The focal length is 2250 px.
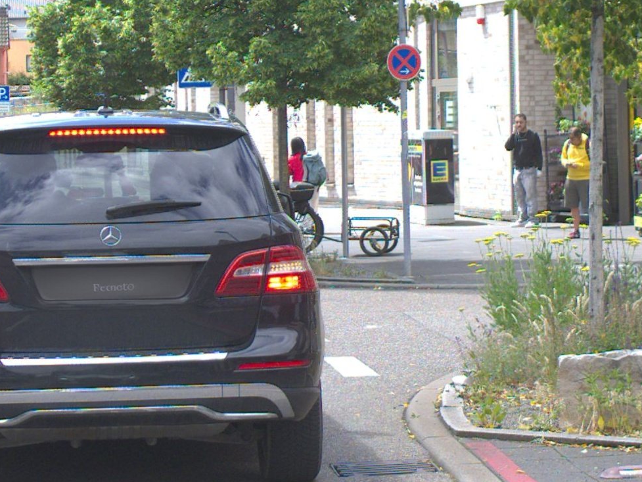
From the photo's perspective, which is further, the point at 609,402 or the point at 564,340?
the point at 564,340

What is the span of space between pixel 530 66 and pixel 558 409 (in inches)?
1008

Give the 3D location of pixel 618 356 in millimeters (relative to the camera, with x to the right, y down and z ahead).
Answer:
(1623, 623, 12416)

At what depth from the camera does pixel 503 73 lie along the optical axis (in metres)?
38.5

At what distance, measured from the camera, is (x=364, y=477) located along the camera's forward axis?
10872 millimetres

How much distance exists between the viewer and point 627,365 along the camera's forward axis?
454 inches

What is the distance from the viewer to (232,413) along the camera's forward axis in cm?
927

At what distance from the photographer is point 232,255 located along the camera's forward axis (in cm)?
930

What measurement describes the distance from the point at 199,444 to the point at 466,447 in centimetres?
226

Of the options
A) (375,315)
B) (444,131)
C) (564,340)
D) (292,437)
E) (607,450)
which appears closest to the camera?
(292,437)

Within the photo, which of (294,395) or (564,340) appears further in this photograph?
(564,340)

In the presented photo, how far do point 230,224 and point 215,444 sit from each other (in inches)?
37.0

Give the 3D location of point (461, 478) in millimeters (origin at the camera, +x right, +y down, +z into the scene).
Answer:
(664, 1114, 10723)

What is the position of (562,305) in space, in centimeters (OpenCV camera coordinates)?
(160, 43, 1509)

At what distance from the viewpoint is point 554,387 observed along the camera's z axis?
1344cm

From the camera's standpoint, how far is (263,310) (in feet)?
30.8

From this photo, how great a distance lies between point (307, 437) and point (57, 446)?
1.10 m

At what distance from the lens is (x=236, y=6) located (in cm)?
2887

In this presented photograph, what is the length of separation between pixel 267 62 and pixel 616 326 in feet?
46.9

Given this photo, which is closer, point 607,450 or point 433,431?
point 607,450

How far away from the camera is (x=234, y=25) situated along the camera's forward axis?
91.4 feet

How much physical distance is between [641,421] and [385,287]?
555 inches

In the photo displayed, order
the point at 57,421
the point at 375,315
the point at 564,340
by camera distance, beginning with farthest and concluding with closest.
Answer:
the point at 375,315 → the point at 564,340 → the point at 57,421
